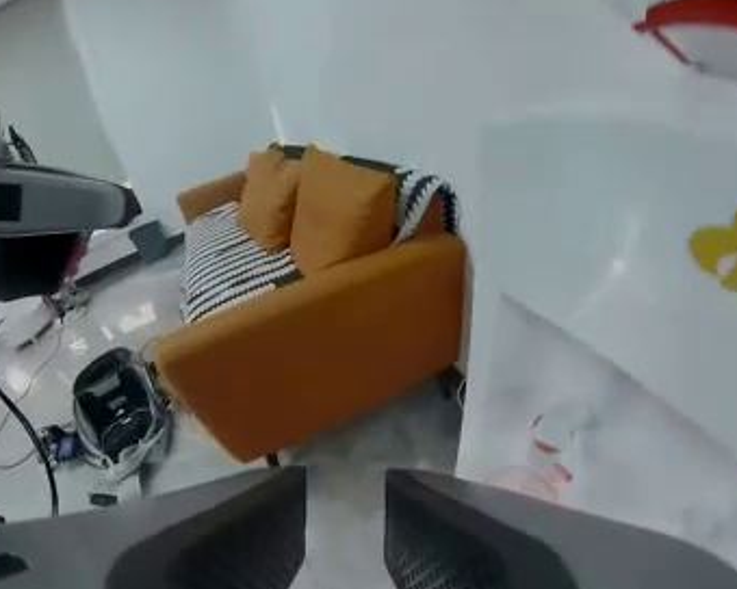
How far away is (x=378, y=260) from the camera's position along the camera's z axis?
67.7cm

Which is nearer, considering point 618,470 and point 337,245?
point 618,470

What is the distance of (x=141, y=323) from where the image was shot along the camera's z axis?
1.683 meters

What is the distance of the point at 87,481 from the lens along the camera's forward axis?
84.9cm

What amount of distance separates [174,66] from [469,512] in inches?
114.10

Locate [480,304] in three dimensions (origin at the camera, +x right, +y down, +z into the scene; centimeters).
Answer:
(7.9, 0.7, 22.6)

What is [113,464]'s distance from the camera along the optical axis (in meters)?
0.824

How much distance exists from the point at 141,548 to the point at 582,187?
185mm

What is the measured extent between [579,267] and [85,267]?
10.896 ft

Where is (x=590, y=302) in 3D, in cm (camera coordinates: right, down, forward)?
(10.5, 0.3, 14.0)

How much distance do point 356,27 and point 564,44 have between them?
1.946 ft

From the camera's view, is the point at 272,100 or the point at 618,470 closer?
the point at 618,470

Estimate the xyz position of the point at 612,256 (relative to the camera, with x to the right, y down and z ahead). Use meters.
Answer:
(0.103, -0.017, 0.123)

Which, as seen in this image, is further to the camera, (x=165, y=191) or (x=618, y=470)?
(x=165, y=191)

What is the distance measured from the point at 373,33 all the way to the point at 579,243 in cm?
81.6

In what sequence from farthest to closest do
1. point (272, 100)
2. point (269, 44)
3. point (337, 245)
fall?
point (272, 100)
point (269, 44)
point (337, 245)

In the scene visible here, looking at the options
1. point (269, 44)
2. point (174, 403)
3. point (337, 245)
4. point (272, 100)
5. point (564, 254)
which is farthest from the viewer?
point (272, 100)

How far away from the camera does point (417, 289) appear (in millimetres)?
727

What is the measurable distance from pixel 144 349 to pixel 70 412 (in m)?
0.484

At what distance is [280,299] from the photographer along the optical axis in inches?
23.85

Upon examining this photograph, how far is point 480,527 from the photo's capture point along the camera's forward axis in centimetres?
6.7

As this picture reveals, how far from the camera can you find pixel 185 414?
1091mm

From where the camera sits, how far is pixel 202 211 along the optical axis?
1.862 m
